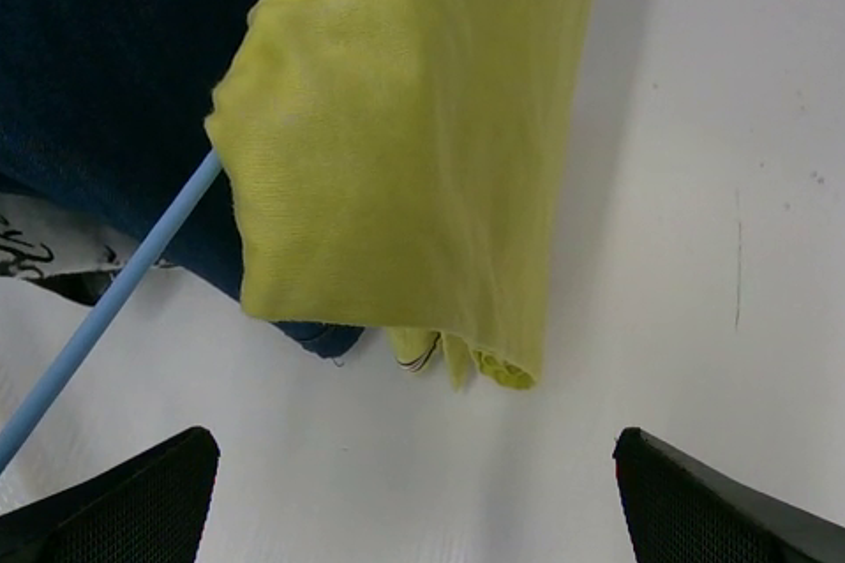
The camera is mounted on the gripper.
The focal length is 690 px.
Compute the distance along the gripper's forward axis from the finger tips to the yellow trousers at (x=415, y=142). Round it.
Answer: 5 cm
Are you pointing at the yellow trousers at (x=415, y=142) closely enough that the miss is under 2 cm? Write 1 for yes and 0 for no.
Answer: 0
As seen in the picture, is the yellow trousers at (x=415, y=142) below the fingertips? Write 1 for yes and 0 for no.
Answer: 0
